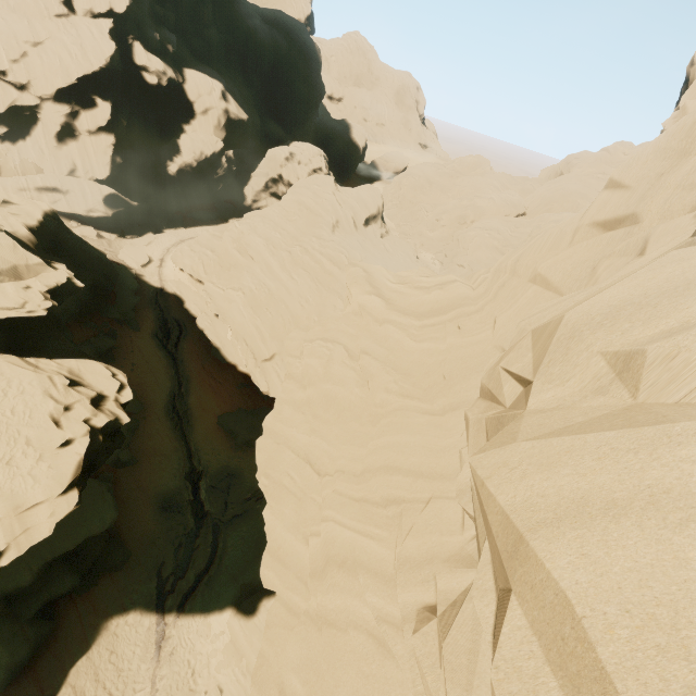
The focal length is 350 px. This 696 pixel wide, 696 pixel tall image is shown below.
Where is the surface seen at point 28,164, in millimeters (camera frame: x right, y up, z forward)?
(-37003, 21244, 40344)

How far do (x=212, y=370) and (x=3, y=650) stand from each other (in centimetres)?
2320

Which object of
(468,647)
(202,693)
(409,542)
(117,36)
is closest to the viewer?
(468,647)

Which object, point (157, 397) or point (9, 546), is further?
point (157, 397)

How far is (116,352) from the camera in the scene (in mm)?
33188

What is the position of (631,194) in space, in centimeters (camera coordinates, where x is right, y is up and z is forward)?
(572, 311, 703)

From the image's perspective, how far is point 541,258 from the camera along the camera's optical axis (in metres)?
9.52

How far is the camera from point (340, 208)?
42625 millimetres

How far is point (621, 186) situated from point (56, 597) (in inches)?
1274

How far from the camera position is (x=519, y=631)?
196 cm

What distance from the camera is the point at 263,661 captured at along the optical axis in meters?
8.69

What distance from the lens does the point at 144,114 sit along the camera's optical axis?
4569 centimetres

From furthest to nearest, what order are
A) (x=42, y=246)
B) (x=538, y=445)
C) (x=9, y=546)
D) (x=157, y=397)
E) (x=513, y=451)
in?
(x=157, y=397), (x=42, y=246), (x=9, y=546), (x=513, y=451), (x=538, y=445)

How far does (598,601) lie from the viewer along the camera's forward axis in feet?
4.74

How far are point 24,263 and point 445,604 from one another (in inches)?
948

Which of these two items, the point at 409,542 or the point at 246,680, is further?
the point at 246,680

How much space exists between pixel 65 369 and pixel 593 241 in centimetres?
2094

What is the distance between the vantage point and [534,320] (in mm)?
4797

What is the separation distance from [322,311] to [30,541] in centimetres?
2709

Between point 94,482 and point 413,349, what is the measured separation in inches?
930

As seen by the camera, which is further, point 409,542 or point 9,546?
point 9,546

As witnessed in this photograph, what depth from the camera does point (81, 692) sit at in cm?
1911

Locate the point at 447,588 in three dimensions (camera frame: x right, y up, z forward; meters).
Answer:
(1.46, -3.53, 5.10)
